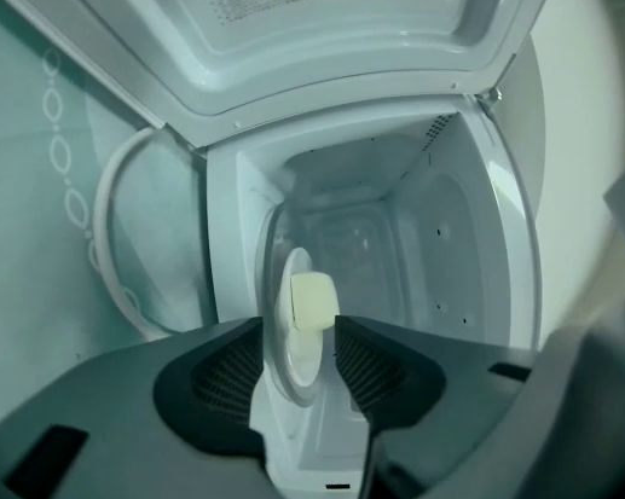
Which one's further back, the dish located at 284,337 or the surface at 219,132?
Given the dish located at 284,337 and the surface at 219,132, the farther one from the lens is the dish located at 284,337.
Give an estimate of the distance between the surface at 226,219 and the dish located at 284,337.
The direct distance between the surface at 226,219 and the dish located at 284,337 works out to 3.8 inches.
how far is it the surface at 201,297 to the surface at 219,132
The surface at 219,132 lies at a distance from the surface at 201,297 of about 4.8 inches.
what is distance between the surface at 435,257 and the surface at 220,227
Measured in 3D, the distance from the surface at 435,257 to the surface at 220,227 is 10.5 inches.
